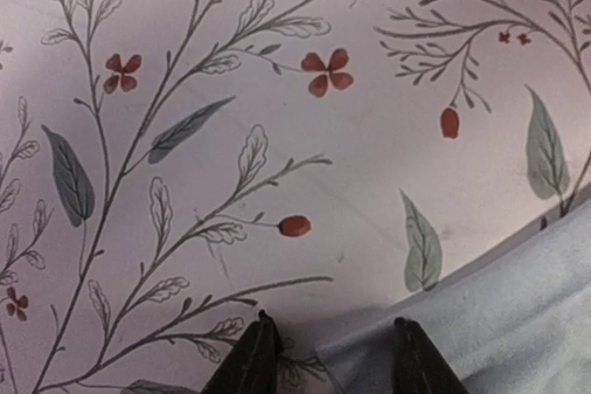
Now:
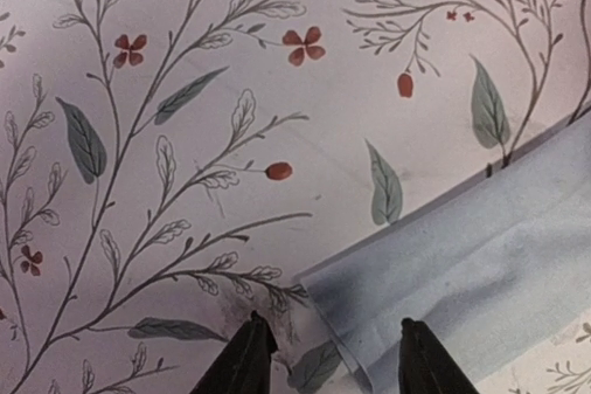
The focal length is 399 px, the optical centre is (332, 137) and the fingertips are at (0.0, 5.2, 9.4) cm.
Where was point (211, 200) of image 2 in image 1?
[214, 257]
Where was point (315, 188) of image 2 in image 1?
[338, 248]
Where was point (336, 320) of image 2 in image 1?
out of view
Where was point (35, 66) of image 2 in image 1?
[21, 87]
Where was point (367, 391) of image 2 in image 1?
out of view
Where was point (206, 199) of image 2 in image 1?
[207, 255]
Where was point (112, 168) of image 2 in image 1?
[101, 211]
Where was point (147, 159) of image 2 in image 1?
[140, 204]
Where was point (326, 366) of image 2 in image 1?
out of view
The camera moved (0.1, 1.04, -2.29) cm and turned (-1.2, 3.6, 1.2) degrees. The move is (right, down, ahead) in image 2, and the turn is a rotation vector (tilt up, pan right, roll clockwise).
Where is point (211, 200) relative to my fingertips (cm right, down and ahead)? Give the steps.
In image 1: (214, 257)
Lens distortion: small
Without the rotation = (214, 257) rotated by (1.2, -3.6, -1.2) degrees = (190, 253)
Disparity in y = 253 - 200 = 53 px
Pixels from centre = 253 - 137 = 116 px
Depth = (focal length × move down - pixels from centre × move ahead) / disparity = (399 × 1.04 - 116 × (-2.29)) / 53 = (414.96 - (-265.64)) / 53 = 680.6 / 53 = 12.8 cm
Right of the camera = (x - centre x) × depth / focal length = (211 - 332) × 12.8 / 399 = -3.9 cm
Down from the camera = (y - centre y) × depth / focal length = (200 - 137) × 12.8 / 399 = 2.0 cm
Offset = (right, down, depth) - fingertips = (-3.9, 2.0, 12.8) - (0.0, 5.2, 9.4) = (-3.9, -3.2, 3.4) cm
If I closed now, would that point be between the fingertips? no
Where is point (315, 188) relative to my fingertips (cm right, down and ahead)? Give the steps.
In image 1: (338, 248)
Lens distortion: small
Without the rotation = (338, 248) rotated by (1.2, -3.6, -1.2) degrees = (315, 239)
Disparity in y = 239 - 188 = 51 px
Pixels from centre = 239 - 137 = 102 px
Depth = (focal length × move down - pixels from centre × move ahead) / disparity = (399 × 1.04 - 102 × (-2.29)) / 51 = (414.96 - (-233.58)) / 51 = 648.54 / 51 = 12.7 cm
Right of the camera = (x - centre x) × depth / focal length = (315 - 332) × 12.7 / 399 = -0.5 cm
Down from the camera = (y - centre y) × depth / focal length = (188 - 137) × 12.7 / 399 = 1.6 cm
Offset = (right, down, depth) - fingertips = (-0.5, 1.6, 12.7) - (0.0, 5.2, 9.4) = (-0.5, -3.6, 3.3) cm
If I closed now, would that point be between the fingertips? no
